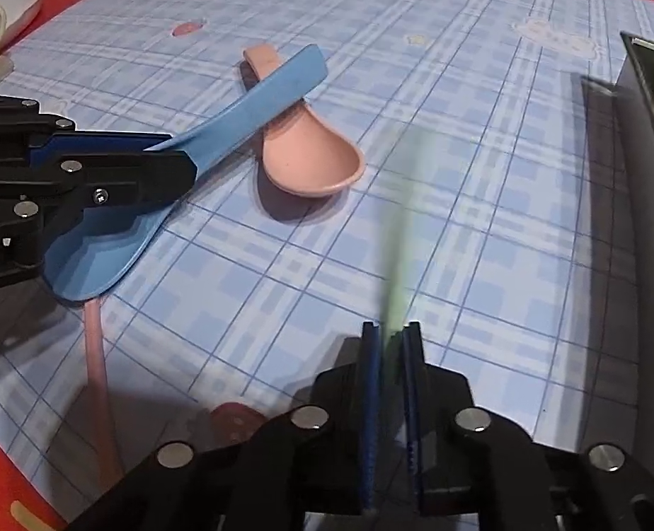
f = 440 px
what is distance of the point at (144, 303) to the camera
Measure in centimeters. About 15 centimeters.
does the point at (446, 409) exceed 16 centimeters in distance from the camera No.
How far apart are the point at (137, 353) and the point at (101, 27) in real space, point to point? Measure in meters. About 0.33 meters.
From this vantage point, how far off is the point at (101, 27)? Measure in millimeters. About 314 millimeters.
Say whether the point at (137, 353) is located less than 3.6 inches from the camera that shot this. No.
